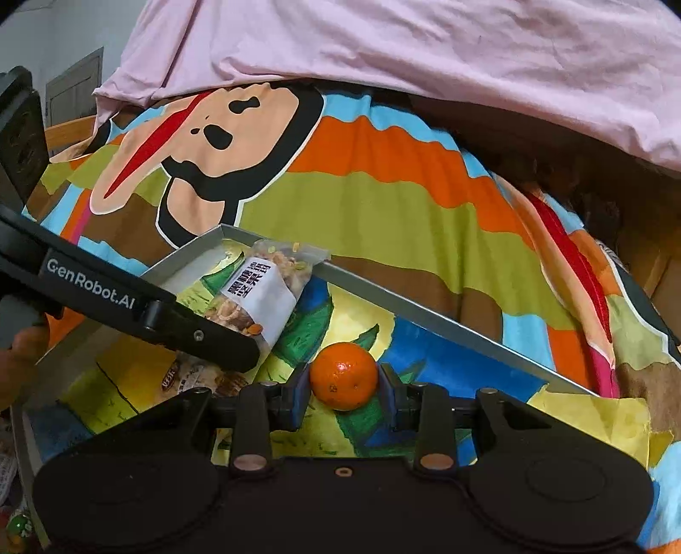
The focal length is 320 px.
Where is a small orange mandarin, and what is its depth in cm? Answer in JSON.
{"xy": [344, 372], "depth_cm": 12.8}
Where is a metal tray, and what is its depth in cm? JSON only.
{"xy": [185, 270], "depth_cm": 24.9}
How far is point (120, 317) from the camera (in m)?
0.08
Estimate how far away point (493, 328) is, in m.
0.19
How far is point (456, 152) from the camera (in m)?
0.29
